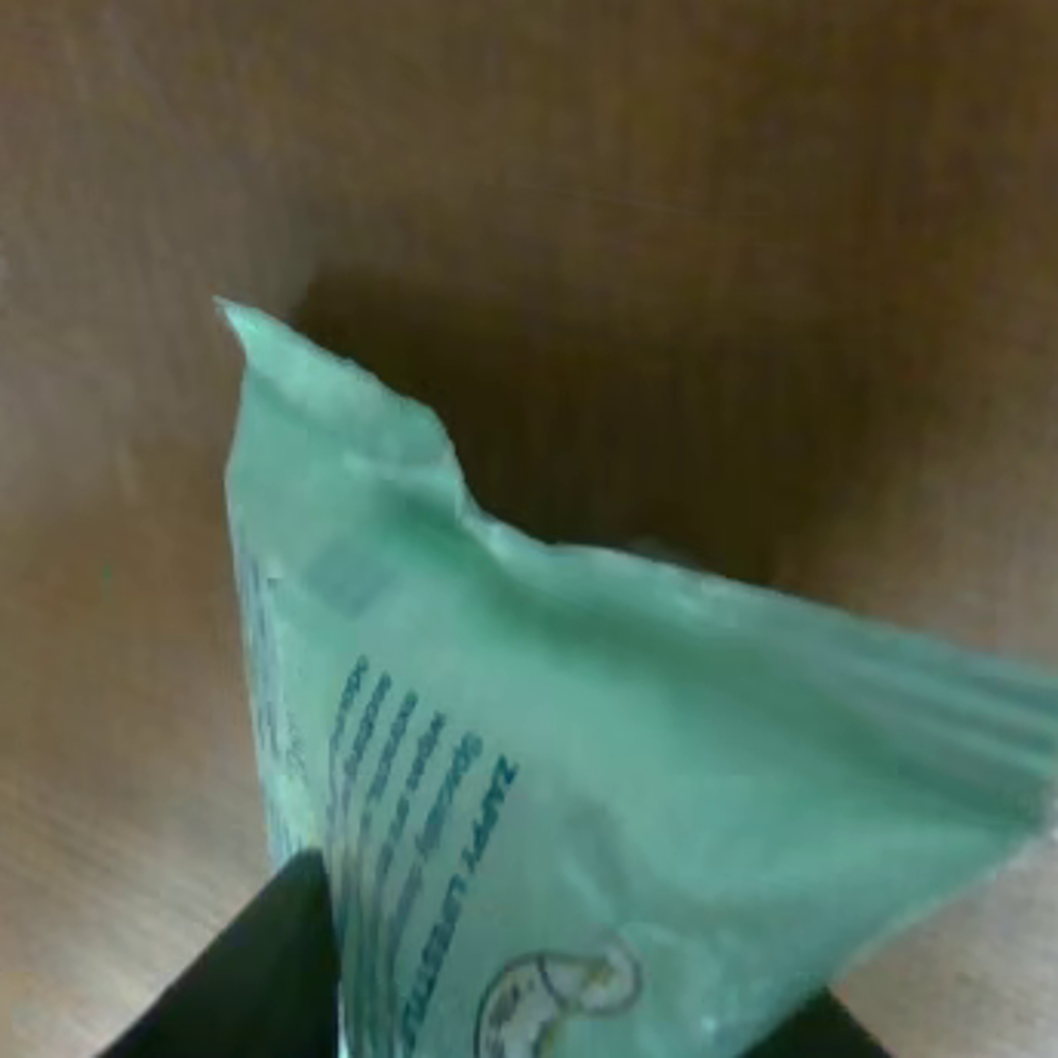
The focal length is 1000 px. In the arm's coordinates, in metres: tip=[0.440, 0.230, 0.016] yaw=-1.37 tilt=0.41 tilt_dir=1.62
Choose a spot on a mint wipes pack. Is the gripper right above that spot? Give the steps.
Mint wipes pack: at (638, 776)
Going straight down, the gripper lands at: (493, 904)
Error right in the picture ≈ 0.015 m
Error up in the picture ≈ 0.023 m
Picture right, in the arm's axes = (cos(yaw), sin(yaw)) = (cos(-1.37), sin(-1.37)) = (0.199, -0.980)
Picture up, in the arm's axes = (-sin(yaw), cos(yaw)) = (0.980, 0.199)
Move = error right * picture right + error up * picture up = 0.015 * (0.199, -0.980) + 0.023 * (0.980, 0.199) = (0.026, -0.010) m
New position = tip + move = (0.440, 0.230) + (0.026, -0.010) = (0.466, 0.220) m
Distance to move = sqrt(0.026^2 + (-0.010)^2) = 0.028 m
Lined up (within 0.02 m)? 0.028 >= 0.02, so no
